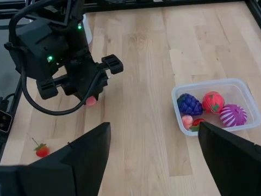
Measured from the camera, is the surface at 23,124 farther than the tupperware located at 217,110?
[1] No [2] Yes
2
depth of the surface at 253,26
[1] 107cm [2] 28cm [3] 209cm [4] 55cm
4
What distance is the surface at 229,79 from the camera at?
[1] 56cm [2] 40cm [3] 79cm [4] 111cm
2
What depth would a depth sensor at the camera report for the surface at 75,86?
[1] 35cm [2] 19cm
1
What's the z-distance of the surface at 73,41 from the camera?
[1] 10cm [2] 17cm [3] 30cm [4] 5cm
3
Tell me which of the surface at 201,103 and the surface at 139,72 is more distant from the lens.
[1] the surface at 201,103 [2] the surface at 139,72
2
